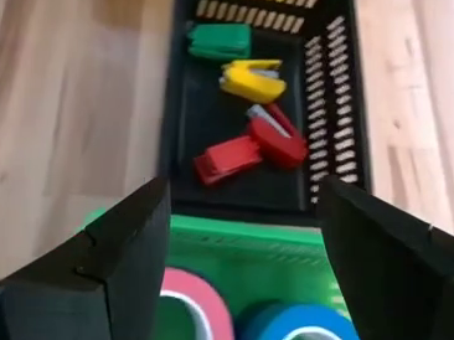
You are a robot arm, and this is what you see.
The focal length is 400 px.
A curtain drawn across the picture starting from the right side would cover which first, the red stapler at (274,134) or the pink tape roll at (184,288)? the red stapler
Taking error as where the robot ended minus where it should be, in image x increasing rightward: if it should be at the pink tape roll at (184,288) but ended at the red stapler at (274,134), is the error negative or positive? positive
